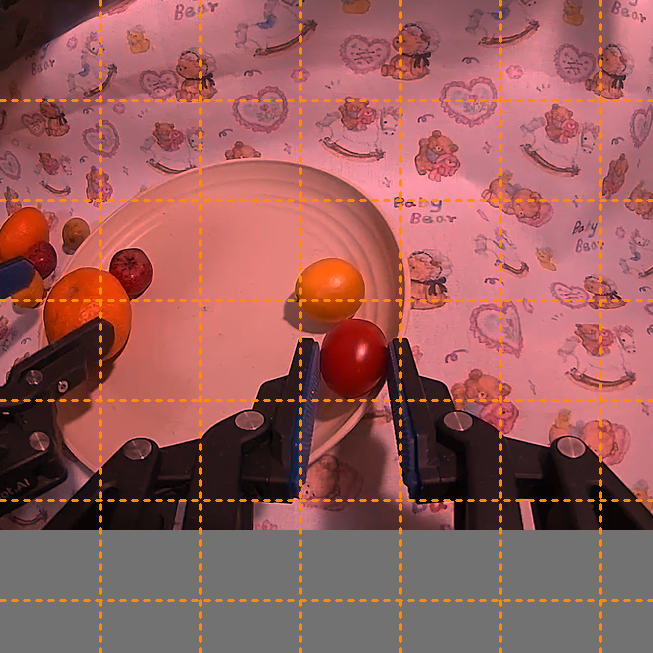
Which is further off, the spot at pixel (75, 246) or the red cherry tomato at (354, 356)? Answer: The spot at pixel (75, 246)
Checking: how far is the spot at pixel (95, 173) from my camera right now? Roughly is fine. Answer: Roughly 26 cm
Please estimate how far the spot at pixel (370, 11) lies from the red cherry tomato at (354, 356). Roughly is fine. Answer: Roughly 17 cm
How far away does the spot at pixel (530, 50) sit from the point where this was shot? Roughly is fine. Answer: Roughly 17 cm
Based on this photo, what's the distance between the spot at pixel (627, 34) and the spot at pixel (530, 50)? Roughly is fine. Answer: Roughly 7 cm
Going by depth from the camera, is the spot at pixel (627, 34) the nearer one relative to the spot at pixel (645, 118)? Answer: Yep
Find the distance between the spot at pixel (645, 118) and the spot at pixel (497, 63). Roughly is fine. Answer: Roughly 12 cm
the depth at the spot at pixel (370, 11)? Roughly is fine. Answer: Roughly 17 cm
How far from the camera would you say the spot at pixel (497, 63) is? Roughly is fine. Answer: Roughly 18 cm
